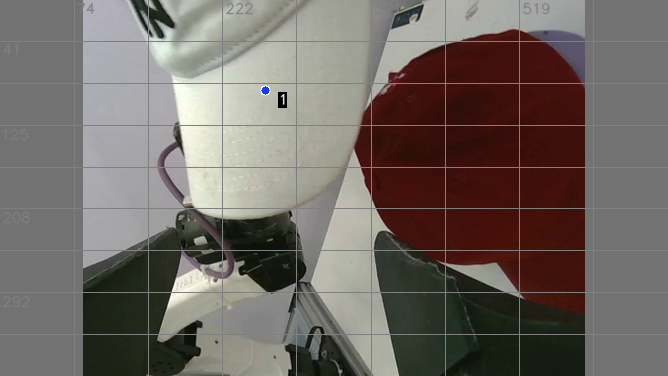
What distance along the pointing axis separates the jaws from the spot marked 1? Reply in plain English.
I'd say 5.6 cm.
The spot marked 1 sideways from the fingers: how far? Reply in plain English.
0.6 cm left, more or less.
